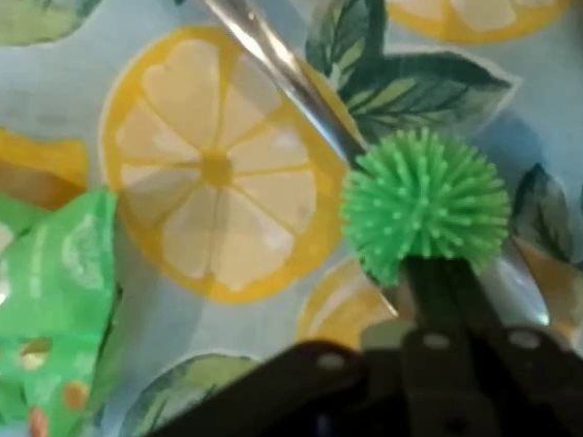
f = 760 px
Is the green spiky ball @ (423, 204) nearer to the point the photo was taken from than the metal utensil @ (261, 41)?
yes

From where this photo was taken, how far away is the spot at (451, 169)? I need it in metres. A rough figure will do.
The spot at (451, 169) sits about 0.17 metres away.

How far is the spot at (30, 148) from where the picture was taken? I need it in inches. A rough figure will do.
Around 9 inches.

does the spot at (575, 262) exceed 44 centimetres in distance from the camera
no

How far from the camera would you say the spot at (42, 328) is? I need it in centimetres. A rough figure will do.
Looks like 19 centimetres.

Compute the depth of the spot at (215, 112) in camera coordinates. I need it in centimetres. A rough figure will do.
The depth is 22 centimetres.

